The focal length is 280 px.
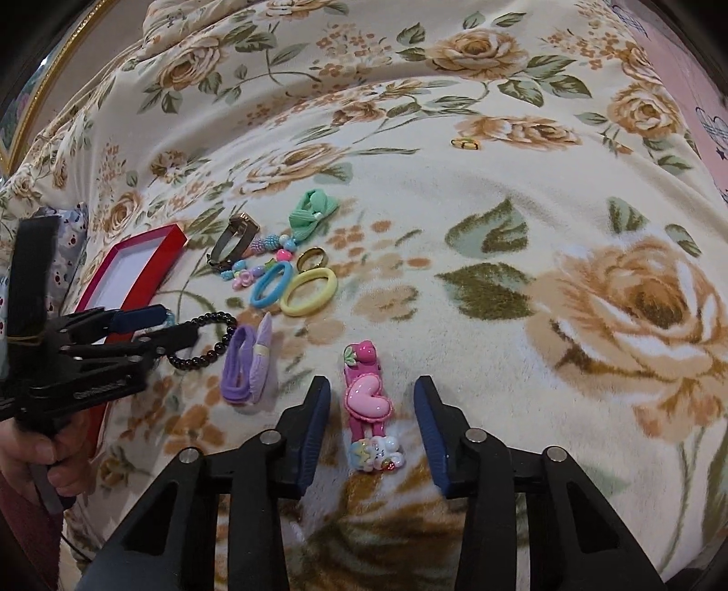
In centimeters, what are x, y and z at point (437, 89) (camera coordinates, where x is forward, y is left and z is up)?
(34.5, -11.2, 36.8)

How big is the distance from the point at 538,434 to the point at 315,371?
107 mm

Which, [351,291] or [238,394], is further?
[351,291]

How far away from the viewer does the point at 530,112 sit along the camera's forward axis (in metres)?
0.27

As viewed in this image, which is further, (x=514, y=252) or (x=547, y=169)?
(x=547, y=169)

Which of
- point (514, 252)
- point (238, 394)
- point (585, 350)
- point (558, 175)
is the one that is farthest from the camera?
point (558, 175)

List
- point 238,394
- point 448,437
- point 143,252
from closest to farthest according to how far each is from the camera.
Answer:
point 448,437
point 238,394
point 143,252

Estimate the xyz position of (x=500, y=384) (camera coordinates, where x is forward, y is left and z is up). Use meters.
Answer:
(0.106, -0.055, -0.031)

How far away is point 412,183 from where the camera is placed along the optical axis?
8.35 inches

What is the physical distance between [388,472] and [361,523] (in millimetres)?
25

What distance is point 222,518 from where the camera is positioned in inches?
3.74

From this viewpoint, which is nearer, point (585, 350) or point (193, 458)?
point (193, 458)

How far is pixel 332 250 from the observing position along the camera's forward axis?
193mm

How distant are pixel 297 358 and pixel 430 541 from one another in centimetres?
11.0

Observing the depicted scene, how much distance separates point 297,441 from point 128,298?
27.2cm

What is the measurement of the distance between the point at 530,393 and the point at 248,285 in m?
0.20

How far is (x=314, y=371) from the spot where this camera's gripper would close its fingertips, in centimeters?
3.1

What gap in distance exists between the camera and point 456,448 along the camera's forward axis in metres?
0.07

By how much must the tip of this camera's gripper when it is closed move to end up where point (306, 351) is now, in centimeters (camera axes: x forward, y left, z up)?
(1.7, 3.5, 1.5)

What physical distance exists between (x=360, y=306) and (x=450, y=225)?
82 millimetres

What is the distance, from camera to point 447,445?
0.07m

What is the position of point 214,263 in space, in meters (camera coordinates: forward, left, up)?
(0.226, 0.142, 0.044)

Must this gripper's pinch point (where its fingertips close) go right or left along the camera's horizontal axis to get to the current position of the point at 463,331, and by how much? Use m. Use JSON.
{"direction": "right", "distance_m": 0.043}

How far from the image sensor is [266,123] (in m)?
0.43

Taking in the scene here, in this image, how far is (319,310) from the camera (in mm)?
162

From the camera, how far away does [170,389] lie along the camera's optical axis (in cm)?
15.6

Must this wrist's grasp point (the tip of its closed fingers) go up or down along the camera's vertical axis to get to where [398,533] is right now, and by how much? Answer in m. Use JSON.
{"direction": "down", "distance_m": 0.047}
